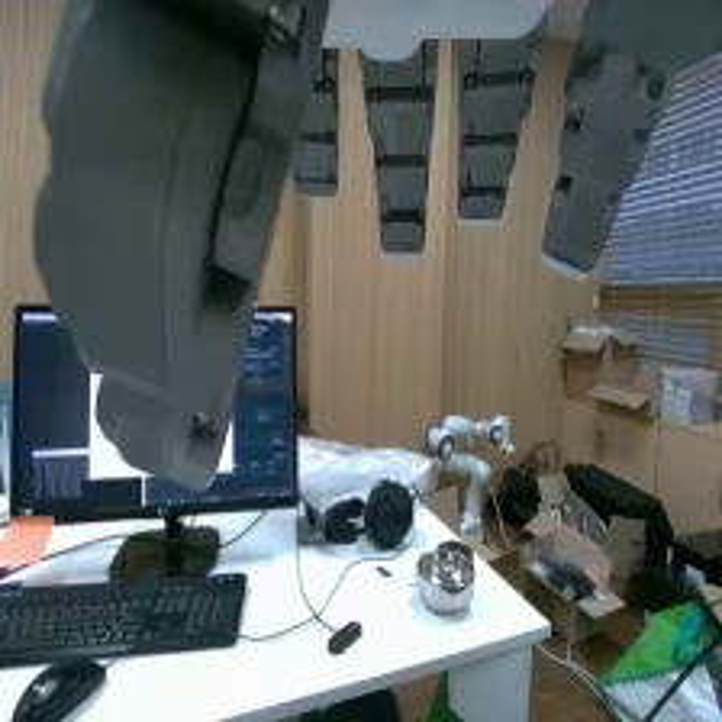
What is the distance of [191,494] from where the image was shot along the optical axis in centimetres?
90.1

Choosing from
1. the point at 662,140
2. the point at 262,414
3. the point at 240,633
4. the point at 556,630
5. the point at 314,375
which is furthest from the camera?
the point at 662,140

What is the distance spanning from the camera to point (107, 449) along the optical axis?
0.87 meters

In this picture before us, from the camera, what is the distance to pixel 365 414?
266.5 cm

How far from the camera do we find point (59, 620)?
0.72 meters

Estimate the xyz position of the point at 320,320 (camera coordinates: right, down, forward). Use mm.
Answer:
(-258, -167, 2542)

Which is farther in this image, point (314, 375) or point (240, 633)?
point (314, 375)

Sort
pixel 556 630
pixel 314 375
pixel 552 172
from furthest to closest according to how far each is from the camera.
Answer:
1. pixel 552 172
2. pixel 314 375
3. pixel 556 630

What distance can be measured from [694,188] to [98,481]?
3.45 meters

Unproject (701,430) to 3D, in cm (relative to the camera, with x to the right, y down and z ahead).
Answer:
(186.5, 29.7, 243.5)

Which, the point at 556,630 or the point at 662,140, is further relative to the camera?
the point at 662,140

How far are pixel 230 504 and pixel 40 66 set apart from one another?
2.32 metres

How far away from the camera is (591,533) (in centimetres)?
233.4

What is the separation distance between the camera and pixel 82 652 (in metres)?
0.66

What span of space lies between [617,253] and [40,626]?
12.403 feet

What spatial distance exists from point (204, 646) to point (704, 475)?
2.71m

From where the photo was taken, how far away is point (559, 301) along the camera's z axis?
3.53m

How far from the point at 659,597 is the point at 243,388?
6.847ft

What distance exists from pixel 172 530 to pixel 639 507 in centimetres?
211.9

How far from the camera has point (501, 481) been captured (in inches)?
128.33

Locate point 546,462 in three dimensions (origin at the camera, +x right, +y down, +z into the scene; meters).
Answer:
(1.435, 0.618, 3.501)

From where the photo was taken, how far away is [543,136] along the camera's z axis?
343.0cm
